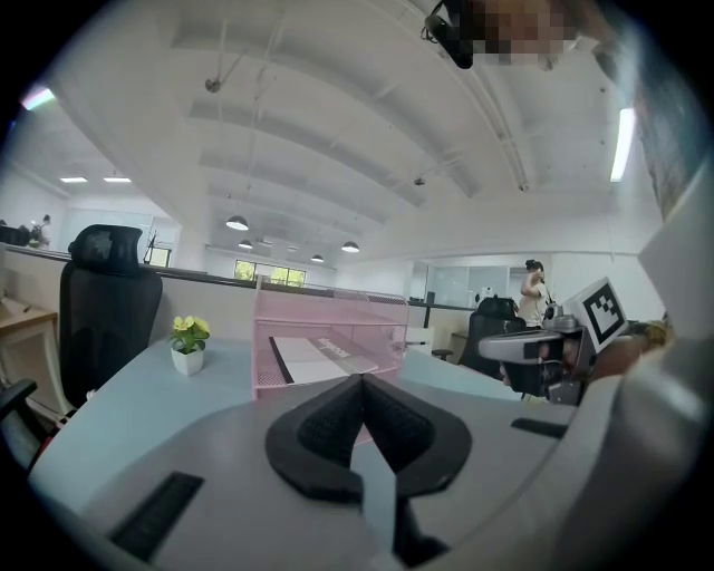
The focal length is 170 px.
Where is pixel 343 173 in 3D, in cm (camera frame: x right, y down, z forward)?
(-35.5, -244.5, 321.3)

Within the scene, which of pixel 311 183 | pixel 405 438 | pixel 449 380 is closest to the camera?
pixel 405 438

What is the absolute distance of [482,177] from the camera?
7.826ft

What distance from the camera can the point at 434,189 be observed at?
316.6 centimetres

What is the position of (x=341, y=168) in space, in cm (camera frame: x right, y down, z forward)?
(-36.8, -246.9, 309.0)

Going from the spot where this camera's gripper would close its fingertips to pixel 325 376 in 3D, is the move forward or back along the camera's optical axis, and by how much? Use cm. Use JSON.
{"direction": "forward", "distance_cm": 9.9}

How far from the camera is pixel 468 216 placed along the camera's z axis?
3038mm

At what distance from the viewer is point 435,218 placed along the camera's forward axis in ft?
11.865

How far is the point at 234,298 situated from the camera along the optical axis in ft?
1.989

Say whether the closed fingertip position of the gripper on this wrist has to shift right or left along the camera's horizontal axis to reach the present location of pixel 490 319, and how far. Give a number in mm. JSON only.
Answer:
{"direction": "right", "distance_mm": 1106}

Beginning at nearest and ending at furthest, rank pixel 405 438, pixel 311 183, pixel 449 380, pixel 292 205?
pixel 405 438, pixel 449 380, pixel 311 183, pixel 292 205

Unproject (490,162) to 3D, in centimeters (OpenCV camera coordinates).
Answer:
(215.2, -206.0, 197.4)

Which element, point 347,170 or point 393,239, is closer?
point 347,170

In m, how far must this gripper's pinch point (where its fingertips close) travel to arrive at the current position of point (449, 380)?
0.620

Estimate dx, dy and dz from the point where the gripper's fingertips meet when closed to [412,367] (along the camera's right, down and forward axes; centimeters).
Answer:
(21.6, 29.0, 55.1)

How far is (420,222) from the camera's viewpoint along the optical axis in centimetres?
393.9

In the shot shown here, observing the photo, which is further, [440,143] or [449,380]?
[440,143]

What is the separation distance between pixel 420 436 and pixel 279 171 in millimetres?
4452

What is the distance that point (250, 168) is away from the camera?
2880mm

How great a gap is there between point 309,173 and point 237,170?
64.96 inches

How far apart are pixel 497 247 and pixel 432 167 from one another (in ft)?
6.194

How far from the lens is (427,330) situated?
129.3 centimetres

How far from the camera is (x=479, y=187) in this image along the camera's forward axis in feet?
8.771

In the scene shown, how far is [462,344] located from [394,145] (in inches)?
122.15

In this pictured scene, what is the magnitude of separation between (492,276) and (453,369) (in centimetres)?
448.2

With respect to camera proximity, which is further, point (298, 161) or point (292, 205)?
point (292, 205)

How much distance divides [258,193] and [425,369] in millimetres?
4963
